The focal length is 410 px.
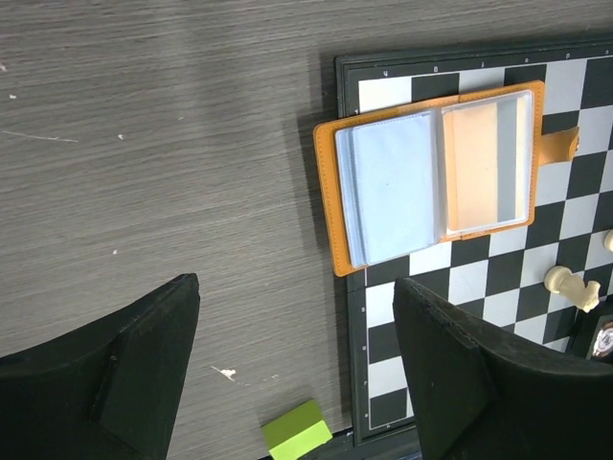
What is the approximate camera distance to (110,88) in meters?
0.232

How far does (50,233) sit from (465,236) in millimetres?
278

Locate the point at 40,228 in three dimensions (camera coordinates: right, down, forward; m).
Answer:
(-0.160, -0.001, 0.245)

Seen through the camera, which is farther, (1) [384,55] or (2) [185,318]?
(1) [384,55]

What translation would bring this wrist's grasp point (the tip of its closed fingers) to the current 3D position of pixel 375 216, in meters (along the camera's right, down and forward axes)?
(0.050, -0.028, 0.123)

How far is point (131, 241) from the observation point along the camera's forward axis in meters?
0.264

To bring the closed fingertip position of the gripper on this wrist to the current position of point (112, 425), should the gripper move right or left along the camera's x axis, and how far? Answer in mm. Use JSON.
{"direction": "left", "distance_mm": 34}

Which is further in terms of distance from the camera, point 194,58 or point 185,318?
point 194,58

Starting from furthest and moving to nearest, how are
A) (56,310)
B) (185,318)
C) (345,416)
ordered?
(345,416) → (56,310) → (185,318)

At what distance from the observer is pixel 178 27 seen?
0.232 m

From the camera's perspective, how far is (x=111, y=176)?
24.7cm

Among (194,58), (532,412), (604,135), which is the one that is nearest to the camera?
(532,412)

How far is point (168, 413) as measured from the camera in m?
0.115

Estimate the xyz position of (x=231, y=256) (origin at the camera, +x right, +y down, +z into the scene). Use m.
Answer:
(-0.052, 0.018, 0.288)

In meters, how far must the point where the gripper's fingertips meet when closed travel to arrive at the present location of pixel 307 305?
0.176

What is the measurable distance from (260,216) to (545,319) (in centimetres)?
28.2

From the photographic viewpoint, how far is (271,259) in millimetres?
298

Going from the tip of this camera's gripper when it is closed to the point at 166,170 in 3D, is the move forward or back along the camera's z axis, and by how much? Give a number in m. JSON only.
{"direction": "forward", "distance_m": 0.106}

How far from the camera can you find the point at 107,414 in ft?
0.259

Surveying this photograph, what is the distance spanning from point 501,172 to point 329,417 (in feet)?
0.816

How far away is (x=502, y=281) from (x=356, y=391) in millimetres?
151

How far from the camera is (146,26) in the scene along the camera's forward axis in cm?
22.7

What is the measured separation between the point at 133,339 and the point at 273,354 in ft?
0.810

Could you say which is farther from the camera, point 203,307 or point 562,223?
point 562,223

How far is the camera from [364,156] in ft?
0.846

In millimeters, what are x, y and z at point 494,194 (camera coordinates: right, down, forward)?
(132, -25, 290)

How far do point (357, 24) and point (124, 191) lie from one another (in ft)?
0.588
